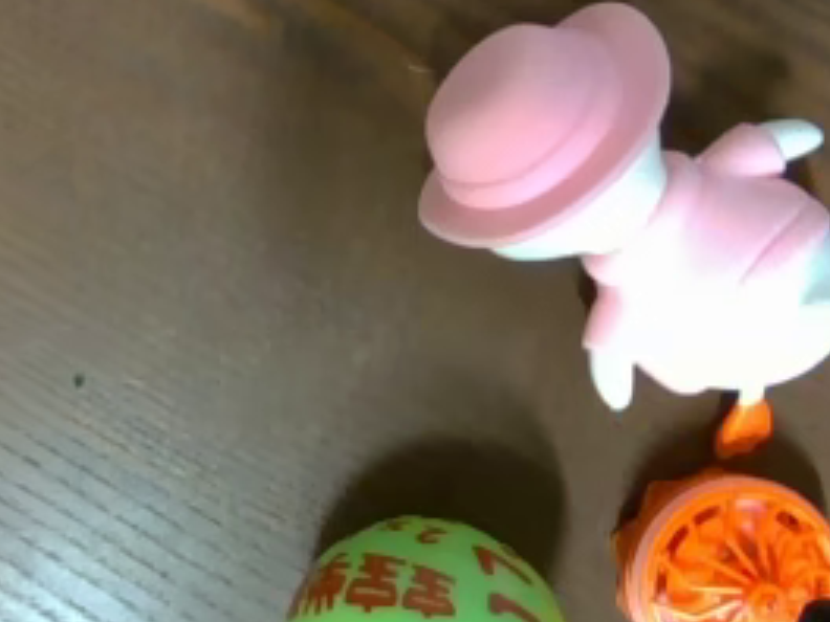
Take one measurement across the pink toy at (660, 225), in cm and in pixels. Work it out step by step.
Actual size: about 10.3 cm
Endpoints: (459, 67), (825, 354)
Size in pixels = sqrt((825 - 459)^2 + (354 - 67)^2) = 465 px
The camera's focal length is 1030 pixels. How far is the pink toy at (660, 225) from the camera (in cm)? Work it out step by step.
Distance from the camera = focal length * actual size / size in pixels = 1030 * 10.3 / 465 = 22.8 cm
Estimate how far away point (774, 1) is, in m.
0.27
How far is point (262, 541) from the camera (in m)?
0.27
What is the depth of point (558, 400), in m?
0.27
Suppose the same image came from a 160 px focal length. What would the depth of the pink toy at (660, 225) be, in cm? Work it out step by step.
Distance from the camera = focal length * actual size / size in pixels = 160 * 10.3 / 465 = 3.5 cm
